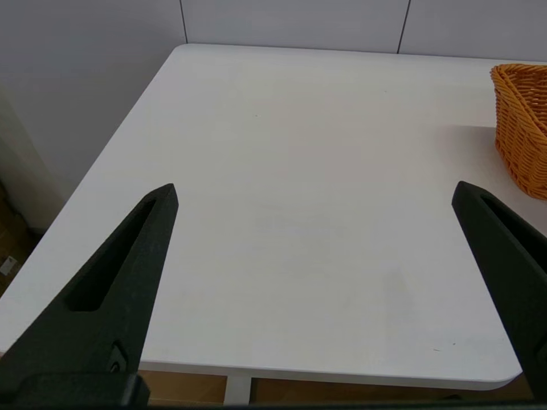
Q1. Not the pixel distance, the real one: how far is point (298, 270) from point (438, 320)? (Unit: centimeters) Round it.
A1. Straight line: 12 centimeters.

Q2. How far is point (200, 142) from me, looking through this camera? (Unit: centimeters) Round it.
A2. Depth: 46 centimeters.

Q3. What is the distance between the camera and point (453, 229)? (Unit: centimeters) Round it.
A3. Around 36 centimeters.

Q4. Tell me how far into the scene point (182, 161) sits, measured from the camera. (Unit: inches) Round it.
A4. Its depth is about 17 inches.

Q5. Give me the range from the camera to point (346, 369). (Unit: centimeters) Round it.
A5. About 26 centimeters from the camera.

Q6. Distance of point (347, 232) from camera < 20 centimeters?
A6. Nope.

